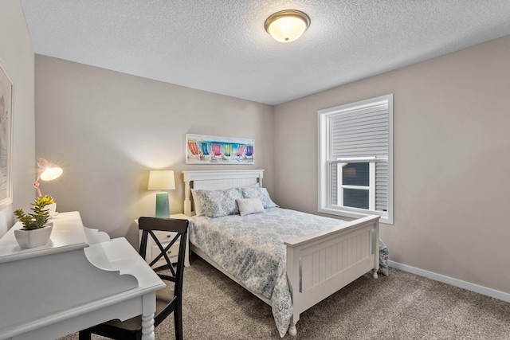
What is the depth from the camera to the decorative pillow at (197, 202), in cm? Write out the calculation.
Opposite edges: (194, 189), (199, 215)
Physical size parallel to the image plane ~ 38.4 cm
Apparent size = sqrt((199 - 194)**2 + (215 - 189)**2) = 26 px
Focal length ~ 240 px
Distance = focal length * physical size / apparent size = 240 * 38.4 / 26 = 354.5 cm
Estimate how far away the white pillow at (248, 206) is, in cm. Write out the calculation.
Opposite edges: (238, 207), (264, 207)
Physical size parallel to the image plane ~ 36.7 cm
Apparent size = 264 - 238 = 26 px
Distance = focal length * physical size / apparent size = 240 * 36.7 / 26 = 338.8 cm
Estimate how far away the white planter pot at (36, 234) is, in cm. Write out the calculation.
Opposite edges: (14, 234), (53, 225)
Physical size parallel to the image plane ~ 15.5 cm
Apparent size = sqrt((53 - 14)**2 + (234 - 225)**2) = 40 px
Distance = focal length * physical size / apparent size = 240 * 15.5 / 40 = 93.0 cm
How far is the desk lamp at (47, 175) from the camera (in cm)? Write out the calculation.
Opposite edges: (62, 169), (37, 195)
Physical size parallel to the image plane ~ 28.5 cm
Apparent size = sqrt((62 - 37)**2 + (195 - 169)**2) = 36 px
Distance = focal length * physical size / apparent size = 240 * 28.5 / 36 = 190.0 cm
